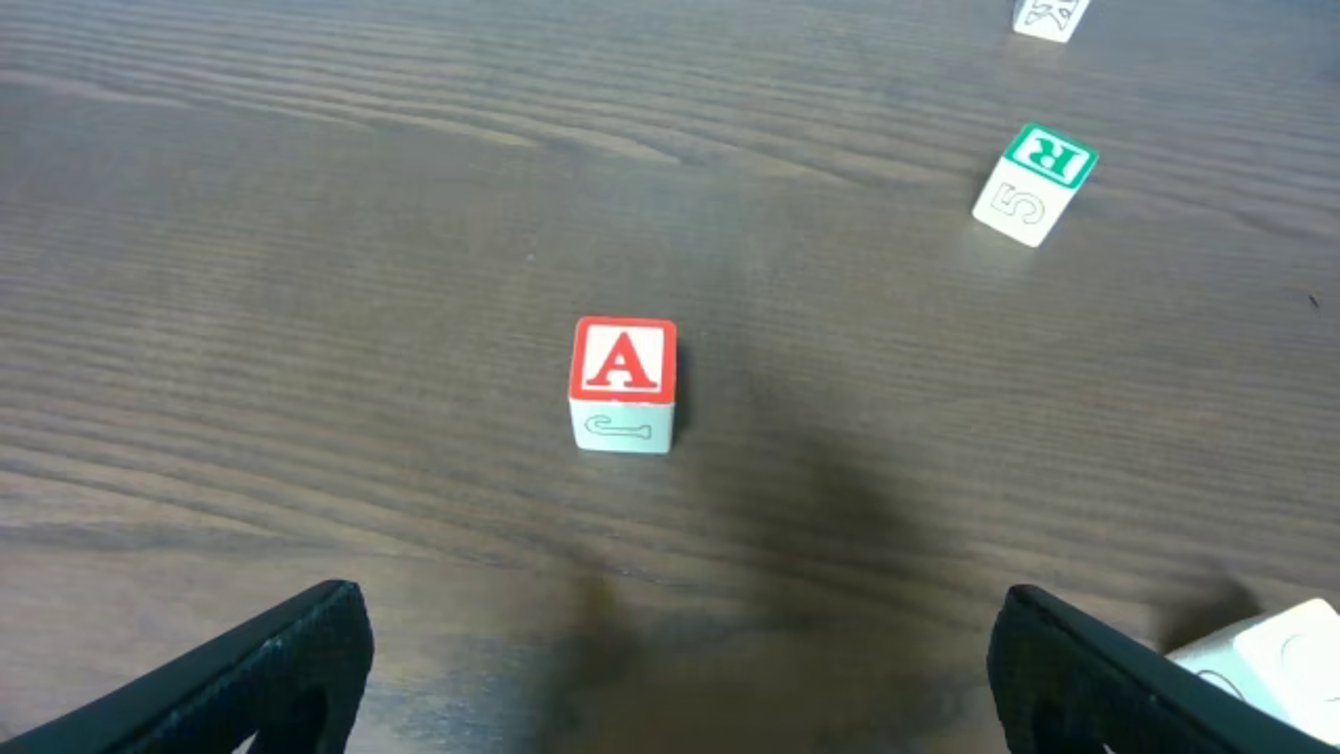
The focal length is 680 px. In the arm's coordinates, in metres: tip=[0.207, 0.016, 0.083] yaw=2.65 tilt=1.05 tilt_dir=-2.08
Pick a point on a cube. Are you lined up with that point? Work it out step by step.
Cube: pixel (1267, 658)
Going straight down, the gripper lands at: (652, 718)
Gap right in the image ≈ 0.146 m
Gap up in the image ≈ 0.011 m
Image right, in the arm's axes = (cos(yaw), sin(yaw)) = (cos(2.65), sin(2.65)) = (-0.882, 0.472)
Image up, in the arm's axes = (-sin(yaw), cos(yaw)) = (-0.472, -0.882)
Move = gap right × image right + gap up × image up = 0.146 × (-0.882, 0.472) + 0.011 × (-0.472, -0.882) = (-0.134, 0.059) m
New position = tip + move = (0.207, 0.016) + (-0.134, 0.059) = (0.073, 0.075) m
Length of the move = √((-0.134)² + 0.059²) = 0.146 m
Lined up (within 0.02 m)? 0.146 ≥ 0.02, so no
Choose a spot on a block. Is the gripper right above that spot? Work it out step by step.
Block: pixel (620, 386)
Going straight down, the gripper lands at: (652, 718)
Gap right in the image ≈ -0.011 m
Gap up in the image ≈ 0.080 m
Image right, in the arm's axes = (cos(yaw), sin(yaw)) = (cos(2.65), sin(2.65)) = (-0.882, 0.472)
Image up, in the arm's axes = (-sin(yaw), cos(yaw)) = (-0.472, -0.882)
Move = gap right × image right + gap up × image up = -0.011 × (-0.882, 0.472) + 0.080 × (-0.472, -0.882) = (-0.028, -0.076) m
New position = tip + move = (0.207, 0.016) + (-0.028, -0.076) = (0.179, -0.060) m
Length of the move = √((-0.028)² + (-0.076)²) = 0.081 m
Lined up (within 0.02 m)? 0.081 ≥ 0.02, so no
